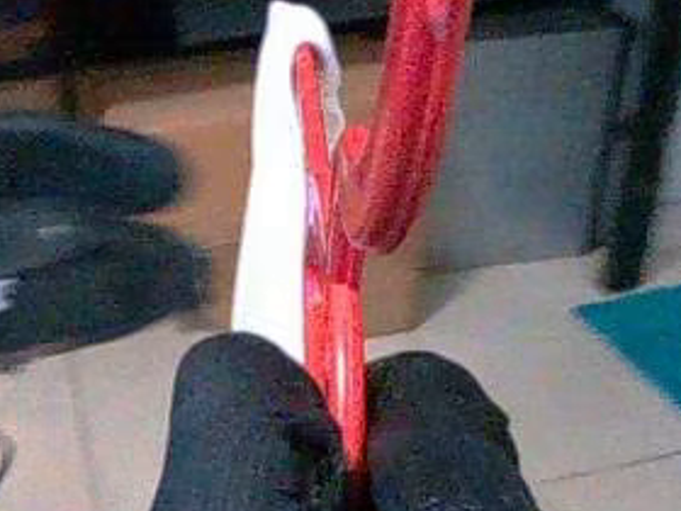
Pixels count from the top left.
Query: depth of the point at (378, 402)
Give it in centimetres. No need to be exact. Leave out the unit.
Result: 8
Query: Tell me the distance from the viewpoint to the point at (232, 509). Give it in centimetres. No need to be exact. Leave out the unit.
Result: 7
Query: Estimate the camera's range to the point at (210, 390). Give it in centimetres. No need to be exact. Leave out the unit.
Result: 9
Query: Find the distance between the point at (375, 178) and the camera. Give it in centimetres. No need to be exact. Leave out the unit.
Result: 8
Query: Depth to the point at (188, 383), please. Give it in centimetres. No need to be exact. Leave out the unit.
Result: 9
